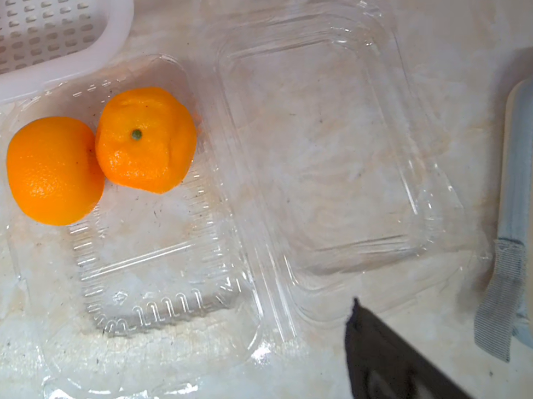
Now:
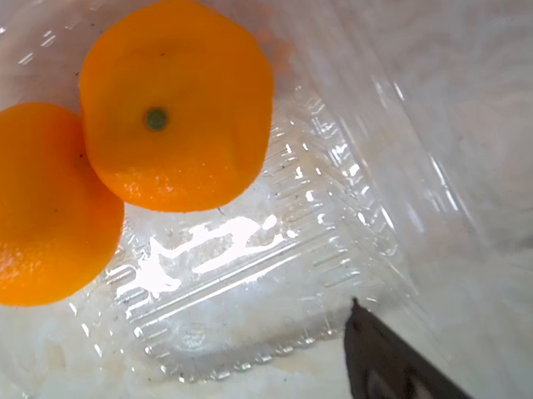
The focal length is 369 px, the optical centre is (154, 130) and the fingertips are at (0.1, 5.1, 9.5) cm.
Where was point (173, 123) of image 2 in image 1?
[143, 138]
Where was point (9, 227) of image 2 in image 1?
[53, 162]
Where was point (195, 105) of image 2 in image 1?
[156, 134]
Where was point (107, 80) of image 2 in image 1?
[117, 112]
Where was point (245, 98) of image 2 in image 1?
[181, 138]
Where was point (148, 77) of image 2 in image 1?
[137, 115]
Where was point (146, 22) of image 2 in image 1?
[143, 91]
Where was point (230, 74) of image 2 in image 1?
[173, 125]
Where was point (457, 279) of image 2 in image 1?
[280, 287]
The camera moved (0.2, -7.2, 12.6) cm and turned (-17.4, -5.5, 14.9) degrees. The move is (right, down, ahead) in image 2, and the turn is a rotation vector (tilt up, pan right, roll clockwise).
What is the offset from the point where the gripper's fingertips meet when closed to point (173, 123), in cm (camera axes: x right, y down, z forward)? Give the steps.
Same point in image 1: (143, 138)
Lens distortion: small
Without the rotation = (143, 138) rotated by (17.4, 5.5, -14.9) degrees = (166, 22)
Parallax in y = 22 - 123 = -101 px
Pixels from centre = 22 - 130 = -108 px
Depth = (focal length × move down - pixels from centre × move ahead) / parallax = (369 × (-7.2) - (-108) × 12.6) / (-101) = (-2656.8 - (-1360.8)) / (-101) = -1296 / (-101) = 12.8 cm
Right of the camera = (x - centre x) × depth / focal length = (173 - 154) × 12.8 / 369 = 0.7 cm
Down from the camera = (y - centre y) × depth / focal length = (123 - 130) × 12.8 / 369 = -0.2 cm
Offset = (right, down, depth) - fingertips = (0.7, -0.2, 12.8) - (0.1, 5.1, 9.5) = (0.6, -5.3, 3.3) cm
Between the fingers? no
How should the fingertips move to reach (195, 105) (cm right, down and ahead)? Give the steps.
Same point in image 1: (156, 134)
Lens distortion: small
Without the rotation = (156, 134) rotated by (17.4, 5.5, -14.9) degrees = (178, 14)
Parallax in y = 14 - 105 = -91 px
Pixels from centre = 14 - 130 = -116 px
Depth = (focal length × move down - pixels from centre × move ahead) / parallax = (369 × (-7.2) - (-116) × 12.6) / (-91) = (-2656.8 - (-1461.6)) / (-91) = -1195.2 / (-91) = 13.1 cm
Right of the camera = (x - centre x) × depth / focal length = (195 - 154) × 13.1 / 369 = 1.5 cm
Down from the camera = (y - centre y) × depth / focal length = (105 - 130) × 13.1 / 369 = -0.9 cm
Offset = (right, down, depth) - fingertips = (1.5, -0.9, 13.1) - (0.1, 5.1, 9.5) = (1.4, -6.0, 3.6) cm
Between the fingers? no
